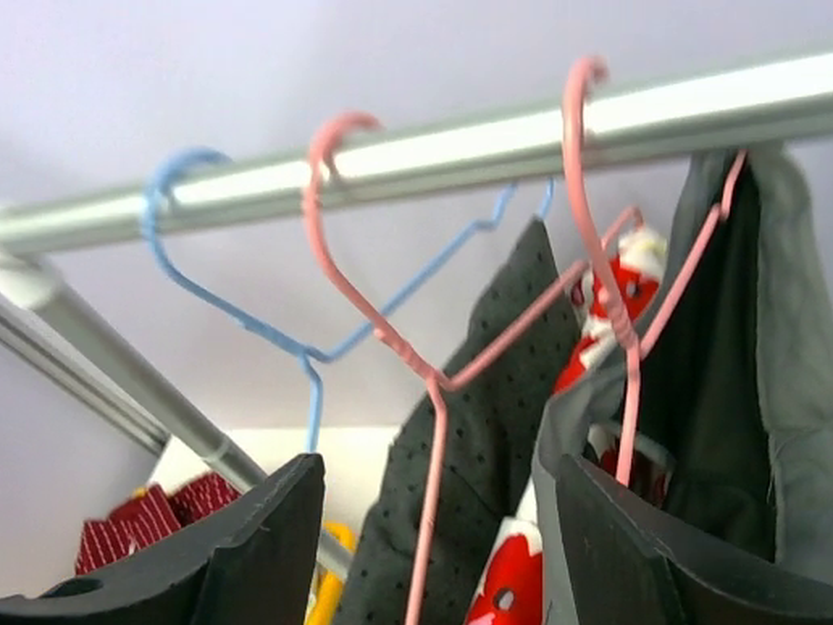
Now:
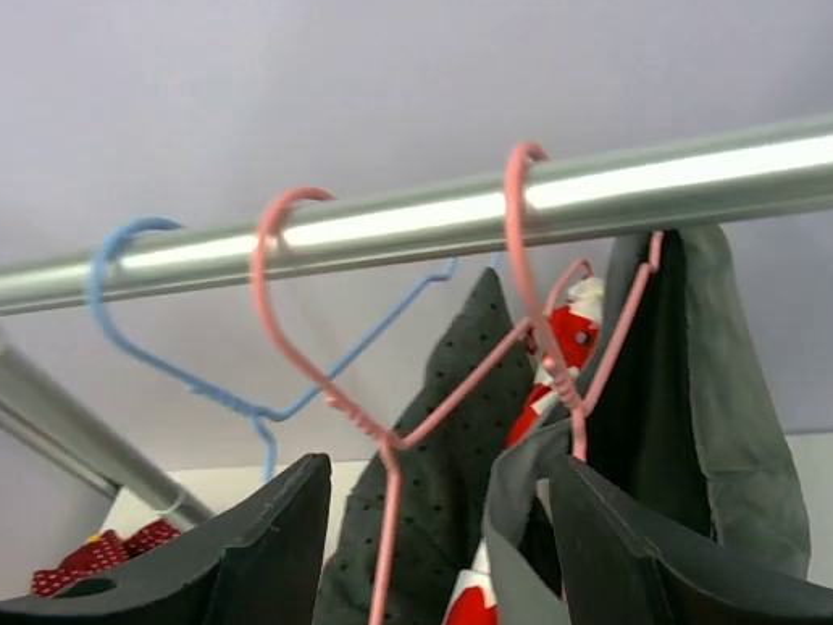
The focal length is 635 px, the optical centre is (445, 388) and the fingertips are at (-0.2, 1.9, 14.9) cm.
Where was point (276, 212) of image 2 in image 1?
[327, 137]
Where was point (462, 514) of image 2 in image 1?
[504, 466]
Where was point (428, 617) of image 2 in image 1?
[469, 565]
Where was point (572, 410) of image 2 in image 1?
[623, 352]
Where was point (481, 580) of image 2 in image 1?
[525, 528]
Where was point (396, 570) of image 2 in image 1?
[440, 516]
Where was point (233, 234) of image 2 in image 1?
[284, 161]
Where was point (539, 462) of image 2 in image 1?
[591, 408]
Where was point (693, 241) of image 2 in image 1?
[770, 188]
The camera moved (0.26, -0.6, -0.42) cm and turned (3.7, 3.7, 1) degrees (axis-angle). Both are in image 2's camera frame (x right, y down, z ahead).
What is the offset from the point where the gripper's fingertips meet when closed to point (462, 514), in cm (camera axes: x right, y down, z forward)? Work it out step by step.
In image 1: (504, 466)
Lens distortion: small
With the camera's turn undone = (504, 466) rotated by (-3.7, -3.7, -1) degrees = (465, 507)
Disparity in y = 507 − 514 = -7 px, too small to triangulate
Depth by eye ≈ 37.4 cm
Right of the camera = (x − centre x) × depth ÷ focal length = (462 − 445) × 37.4 ÷ 635 = 1.0 cm
Down from the camera = (y − centre y) × depth ÷ focal length = (514 − 388) × 37.4 ÷ 635 = 7.4 cm
Offset = (right, down, depth) − fingertips = (1.0, 7.4, 37.4) − (-0.2, 1.9, 14.9) = (1.2, 5.5, 22.5) cm
Between the fingers? no
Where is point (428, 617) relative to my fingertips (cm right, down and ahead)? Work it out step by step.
In image 1: (469, 565)
Lens distortion: small
With the camera's turn undone = (469, 565) rotated by (-3.7, -3.7, -1) degrees = (432, 610)
Disparity in y = 610 − 617 = -7 px, too small to triangulate
Depth by eye ≈ 35.2 cm
Right of the camera = (x − centre x) × depth ÷ focal length = (428 − 445) × 35.2 ÷ 635 = -0.9 cm
Down from the camera = (y − centre y) × depth ÷ focal length = (617 − 388) × 35.2 ÷ 635 = 12.7 cm
Offset = (right, down, depth) − fingertips = (-0.9, 12.7, 35.2) − (-0.2, 1.9, 14.9) = (-0.7, 10.8, 20.3) cm
Between the fingers? no
